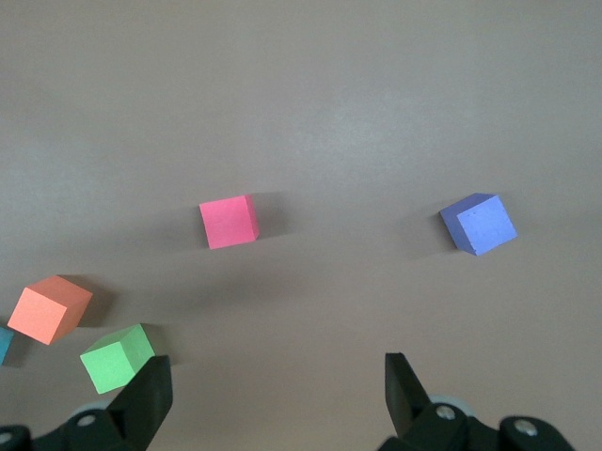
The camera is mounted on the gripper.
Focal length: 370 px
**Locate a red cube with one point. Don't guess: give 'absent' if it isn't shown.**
229,222

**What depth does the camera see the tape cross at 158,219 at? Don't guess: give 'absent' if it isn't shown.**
absent

